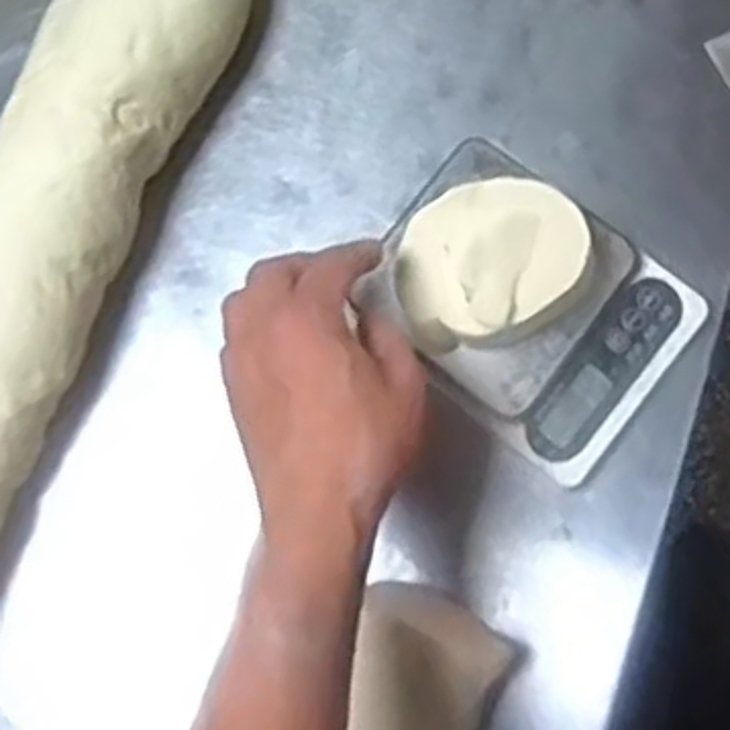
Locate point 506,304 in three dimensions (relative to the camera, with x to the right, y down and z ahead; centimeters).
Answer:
(7.3, -3.1, 59.6)

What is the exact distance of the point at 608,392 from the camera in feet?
2.141

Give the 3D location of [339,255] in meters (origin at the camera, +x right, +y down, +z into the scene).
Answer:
(-0.011, -0.051, 0.544)

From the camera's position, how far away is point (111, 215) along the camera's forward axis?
2.168ft

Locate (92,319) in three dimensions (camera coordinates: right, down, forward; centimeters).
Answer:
(-14.9, -2.8, 67.8)

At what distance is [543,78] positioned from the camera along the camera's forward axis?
2.353ft

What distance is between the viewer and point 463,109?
717mm

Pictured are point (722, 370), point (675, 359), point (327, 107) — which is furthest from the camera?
point (722, 370)

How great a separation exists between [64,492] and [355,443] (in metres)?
0.264

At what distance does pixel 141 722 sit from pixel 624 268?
1.186 ft

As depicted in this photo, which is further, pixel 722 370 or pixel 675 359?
pixel 722 370

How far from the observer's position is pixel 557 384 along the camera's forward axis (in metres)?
0.652

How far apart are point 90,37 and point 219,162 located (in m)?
0.109

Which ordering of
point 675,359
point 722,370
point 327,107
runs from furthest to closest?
point 722,370 → point 327,107 → point 675,359

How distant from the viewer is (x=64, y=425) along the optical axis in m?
0.699

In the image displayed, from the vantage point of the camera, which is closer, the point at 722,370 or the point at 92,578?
the point at 92,578

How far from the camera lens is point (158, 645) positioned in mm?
685

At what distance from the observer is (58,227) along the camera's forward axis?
636 millimetres

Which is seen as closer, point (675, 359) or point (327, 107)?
point (675, 359)

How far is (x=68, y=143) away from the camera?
0.639m

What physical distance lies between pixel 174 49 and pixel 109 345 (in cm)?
17.5

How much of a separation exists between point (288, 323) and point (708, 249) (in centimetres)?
29.9

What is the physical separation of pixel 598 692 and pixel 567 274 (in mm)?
233
